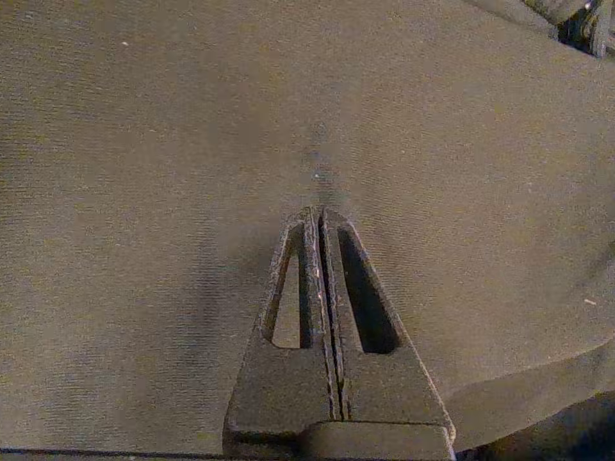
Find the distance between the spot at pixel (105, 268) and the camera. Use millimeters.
133 mm

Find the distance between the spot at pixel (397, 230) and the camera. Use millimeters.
176 mm

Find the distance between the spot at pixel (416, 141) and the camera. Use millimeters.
181 mm

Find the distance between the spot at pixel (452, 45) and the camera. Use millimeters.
179 mm

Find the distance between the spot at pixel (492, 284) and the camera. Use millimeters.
203 mm

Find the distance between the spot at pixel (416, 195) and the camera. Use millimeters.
182 mm

